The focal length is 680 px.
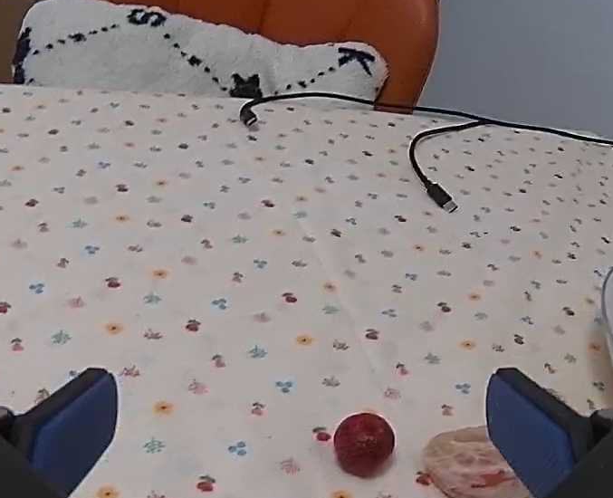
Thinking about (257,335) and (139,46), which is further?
(139,46)

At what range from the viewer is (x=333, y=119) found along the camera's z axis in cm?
54.4

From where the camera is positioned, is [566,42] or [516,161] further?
[566,42]

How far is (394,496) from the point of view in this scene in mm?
256

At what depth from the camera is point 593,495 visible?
76mm

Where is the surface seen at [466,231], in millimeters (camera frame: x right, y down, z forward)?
(108, -11, 446)

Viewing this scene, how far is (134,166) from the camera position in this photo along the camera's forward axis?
412 millimetres

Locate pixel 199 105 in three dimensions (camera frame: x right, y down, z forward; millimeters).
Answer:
(-83, -111, 510)

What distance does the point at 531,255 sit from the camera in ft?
1.429

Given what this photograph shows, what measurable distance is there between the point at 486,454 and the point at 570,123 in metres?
1.243

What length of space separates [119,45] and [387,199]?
0.480 meters

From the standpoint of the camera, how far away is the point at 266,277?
354 mm

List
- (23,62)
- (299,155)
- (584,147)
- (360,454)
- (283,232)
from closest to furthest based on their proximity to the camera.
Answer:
(360,454), (283,232), (299,155), (584,147), (23,62)

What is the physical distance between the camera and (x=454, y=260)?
0.412 meters

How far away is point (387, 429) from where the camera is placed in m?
0.262

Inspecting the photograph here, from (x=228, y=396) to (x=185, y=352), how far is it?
0.030 m

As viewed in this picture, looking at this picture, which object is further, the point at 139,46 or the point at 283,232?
the point at 139,46

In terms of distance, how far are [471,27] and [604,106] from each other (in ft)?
1.793

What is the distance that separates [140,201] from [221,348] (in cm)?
12.3

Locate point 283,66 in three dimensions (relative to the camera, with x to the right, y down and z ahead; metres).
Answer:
(-0.029, -0.231, 0.835)

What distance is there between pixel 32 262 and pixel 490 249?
0.921 feet

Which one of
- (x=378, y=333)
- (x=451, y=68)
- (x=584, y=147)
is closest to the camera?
(x=378, y=333)

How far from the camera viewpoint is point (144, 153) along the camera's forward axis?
0.430m
